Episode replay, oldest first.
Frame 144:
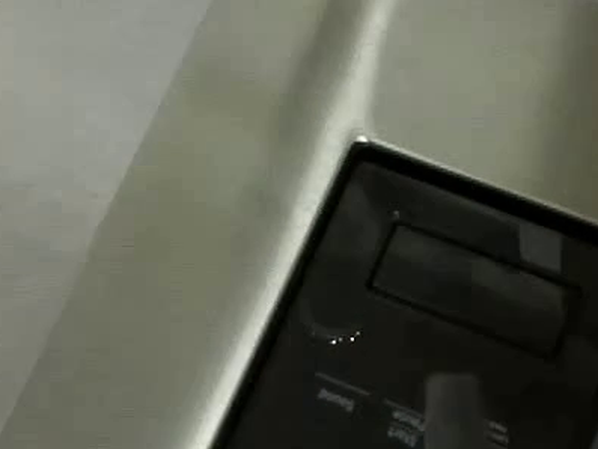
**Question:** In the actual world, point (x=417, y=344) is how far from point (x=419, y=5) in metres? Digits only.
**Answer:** 0.120

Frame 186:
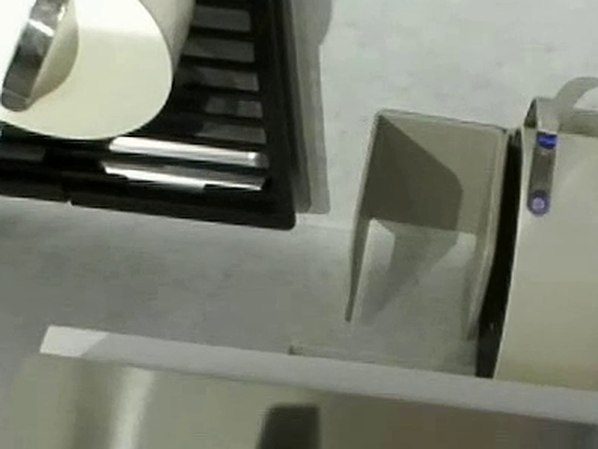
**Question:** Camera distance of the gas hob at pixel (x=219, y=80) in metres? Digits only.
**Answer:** 1.027

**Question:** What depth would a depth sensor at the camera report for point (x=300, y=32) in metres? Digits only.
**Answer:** 0.999

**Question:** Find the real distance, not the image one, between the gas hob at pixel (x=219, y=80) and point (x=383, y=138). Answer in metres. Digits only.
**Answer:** 0.167

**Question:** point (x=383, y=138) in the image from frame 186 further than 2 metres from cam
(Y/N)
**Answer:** N.

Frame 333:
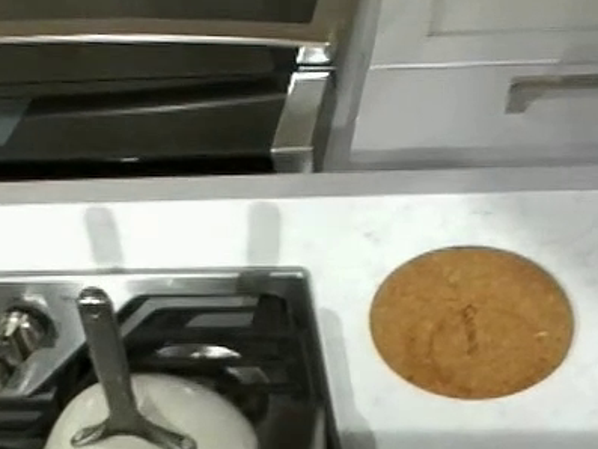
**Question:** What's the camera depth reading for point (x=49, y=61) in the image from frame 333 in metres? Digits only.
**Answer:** 1.192

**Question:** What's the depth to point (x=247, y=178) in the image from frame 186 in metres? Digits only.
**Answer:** 1.135

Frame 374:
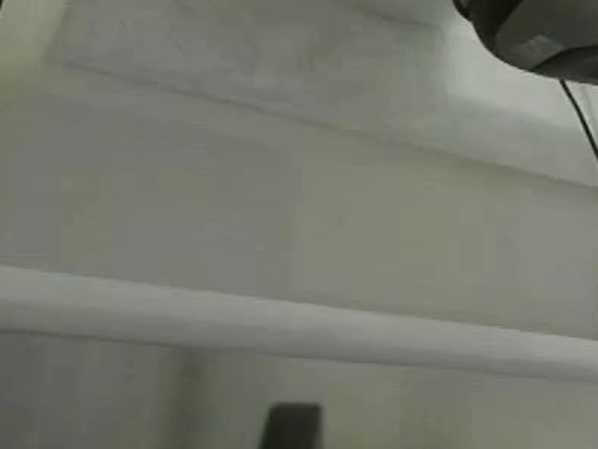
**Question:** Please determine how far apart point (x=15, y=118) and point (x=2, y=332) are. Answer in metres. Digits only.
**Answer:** 0.687

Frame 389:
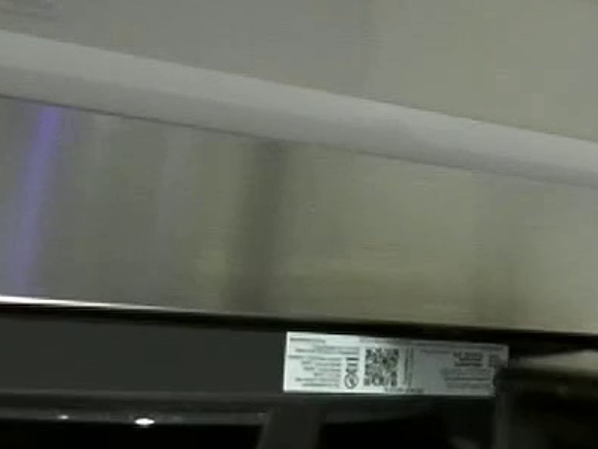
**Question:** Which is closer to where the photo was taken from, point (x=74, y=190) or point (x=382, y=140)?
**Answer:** point (x=74, y=190)

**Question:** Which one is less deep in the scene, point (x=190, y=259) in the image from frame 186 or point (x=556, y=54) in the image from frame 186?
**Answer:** point (x=556, y=54) in the image from frame 186

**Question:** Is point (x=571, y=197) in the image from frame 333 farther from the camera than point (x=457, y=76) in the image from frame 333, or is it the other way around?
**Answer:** point (x=457, y=76) in the image from frame 333

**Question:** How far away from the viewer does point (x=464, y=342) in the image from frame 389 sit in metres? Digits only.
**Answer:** 0.554

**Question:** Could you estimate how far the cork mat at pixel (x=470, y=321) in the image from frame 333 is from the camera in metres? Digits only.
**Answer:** 0.966

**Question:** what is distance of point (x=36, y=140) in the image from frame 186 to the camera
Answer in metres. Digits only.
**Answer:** 1.149

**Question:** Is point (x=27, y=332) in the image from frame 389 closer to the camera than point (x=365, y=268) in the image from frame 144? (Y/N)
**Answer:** N.

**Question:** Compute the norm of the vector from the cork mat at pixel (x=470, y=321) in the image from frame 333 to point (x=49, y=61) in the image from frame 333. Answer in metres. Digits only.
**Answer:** 0.529

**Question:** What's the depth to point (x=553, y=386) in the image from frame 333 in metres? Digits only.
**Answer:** 1.008

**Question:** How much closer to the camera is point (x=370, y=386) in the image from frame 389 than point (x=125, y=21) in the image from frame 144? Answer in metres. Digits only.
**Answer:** 0.570

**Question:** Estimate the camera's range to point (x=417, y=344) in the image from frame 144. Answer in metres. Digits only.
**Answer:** 0.348

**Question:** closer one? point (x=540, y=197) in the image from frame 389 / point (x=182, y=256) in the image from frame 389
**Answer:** point (x=182, y=256) in the image from frame 389

